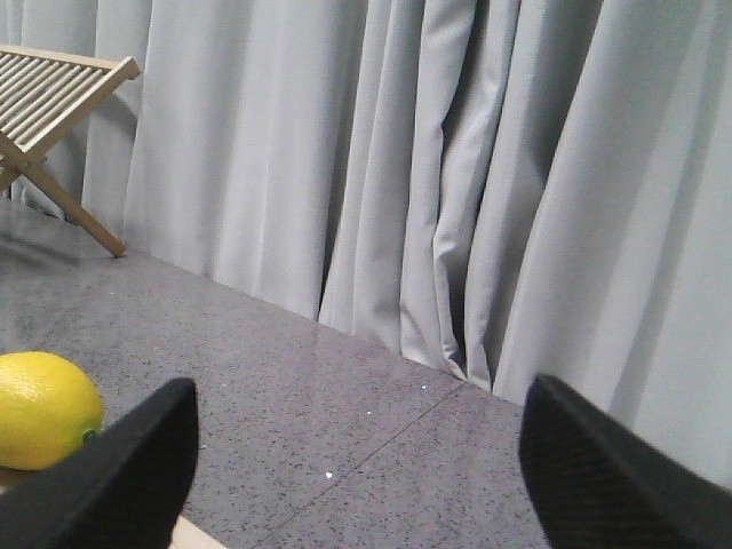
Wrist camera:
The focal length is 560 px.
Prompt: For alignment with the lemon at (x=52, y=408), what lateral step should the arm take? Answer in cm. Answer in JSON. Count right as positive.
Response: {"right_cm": -17.0}

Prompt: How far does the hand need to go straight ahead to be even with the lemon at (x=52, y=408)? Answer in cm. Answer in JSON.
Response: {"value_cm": 16.2}

